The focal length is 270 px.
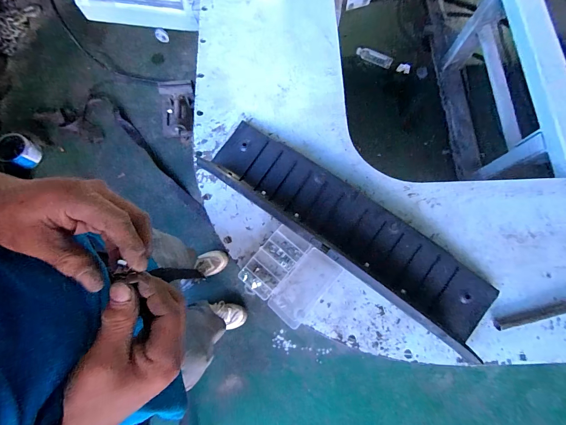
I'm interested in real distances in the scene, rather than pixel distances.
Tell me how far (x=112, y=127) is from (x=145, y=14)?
57.9 cm

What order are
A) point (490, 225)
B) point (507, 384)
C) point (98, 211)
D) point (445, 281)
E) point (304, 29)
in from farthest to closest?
1. point (507, 384)
2. point (304, 29)
3. point (490, 225)
4. point (445, 281)
5. point (98, 211)

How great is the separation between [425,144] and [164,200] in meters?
1.429

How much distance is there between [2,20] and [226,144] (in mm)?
1982

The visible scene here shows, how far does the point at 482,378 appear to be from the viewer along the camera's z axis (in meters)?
1.220

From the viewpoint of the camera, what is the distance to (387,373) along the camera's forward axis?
1.199 meters

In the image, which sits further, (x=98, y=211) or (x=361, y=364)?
(x=361, y=364)

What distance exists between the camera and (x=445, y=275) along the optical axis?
0.728m

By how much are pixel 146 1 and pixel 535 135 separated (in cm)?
166.6

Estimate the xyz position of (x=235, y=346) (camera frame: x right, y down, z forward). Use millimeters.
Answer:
(-212, 598, 1214)

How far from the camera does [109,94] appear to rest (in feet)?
5.085

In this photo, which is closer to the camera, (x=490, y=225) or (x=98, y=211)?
(x=98, y=211)

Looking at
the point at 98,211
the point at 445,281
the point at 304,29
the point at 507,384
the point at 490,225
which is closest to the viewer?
the point at 98,211

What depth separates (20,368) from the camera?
0.230 metres

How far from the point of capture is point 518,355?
72.9 centimetres

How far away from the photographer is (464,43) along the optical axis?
135.7 centimetres

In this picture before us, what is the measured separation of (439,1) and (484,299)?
6.209ft

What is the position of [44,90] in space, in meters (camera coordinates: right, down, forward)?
(-1.401, -0.716, 1.598)

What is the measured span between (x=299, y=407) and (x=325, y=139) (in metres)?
1.120

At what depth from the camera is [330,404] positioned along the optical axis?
1.179 m

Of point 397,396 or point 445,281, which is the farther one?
point 397,396

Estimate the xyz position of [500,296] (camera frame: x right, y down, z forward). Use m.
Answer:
(0.599, 0.229, 0.749)

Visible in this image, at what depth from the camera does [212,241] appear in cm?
134.5
